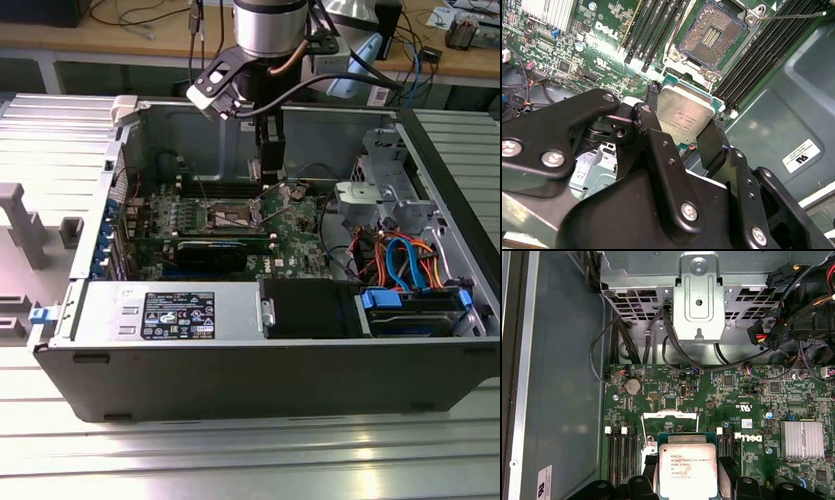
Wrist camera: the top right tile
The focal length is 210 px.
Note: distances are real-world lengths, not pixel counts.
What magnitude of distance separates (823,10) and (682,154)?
0.839ft

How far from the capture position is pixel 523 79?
0.246m

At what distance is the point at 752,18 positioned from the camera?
207mm

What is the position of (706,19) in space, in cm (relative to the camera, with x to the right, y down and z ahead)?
(4.0, -10.7, 20.9)

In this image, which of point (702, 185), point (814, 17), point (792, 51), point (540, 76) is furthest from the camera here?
point (540, 76)

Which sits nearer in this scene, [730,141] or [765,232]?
[765,232]

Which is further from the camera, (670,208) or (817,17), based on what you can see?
(817,17)

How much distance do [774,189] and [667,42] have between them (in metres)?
0.180

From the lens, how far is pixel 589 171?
0.234m

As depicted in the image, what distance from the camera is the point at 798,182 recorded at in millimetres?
163

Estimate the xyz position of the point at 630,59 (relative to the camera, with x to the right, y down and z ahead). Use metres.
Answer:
(-0.043, -0.073, 0.237)

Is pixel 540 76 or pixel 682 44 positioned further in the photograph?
pixel 540 76

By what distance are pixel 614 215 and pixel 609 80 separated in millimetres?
217

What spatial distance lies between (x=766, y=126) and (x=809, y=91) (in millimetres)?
52

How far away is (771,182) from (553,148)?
0.102 metres

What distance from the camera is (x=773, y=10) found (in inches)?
8.08

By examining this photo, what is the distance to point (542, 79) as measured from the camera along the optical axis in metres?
0.243

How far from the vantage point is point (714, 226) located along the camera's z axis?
0.072 m

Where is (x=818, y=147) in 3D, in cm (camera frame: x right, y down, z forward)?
(12.0, 1.9, 16.1)

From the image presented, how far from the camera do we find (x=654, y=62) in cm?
23.8

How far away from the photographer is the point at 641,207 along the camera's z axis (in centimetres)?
6.6

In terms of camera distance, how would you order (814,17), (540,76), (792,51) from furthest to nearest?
(540,76)
(792,51)
(814,17)

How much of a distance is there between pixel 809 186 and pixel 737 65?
145 millimetres
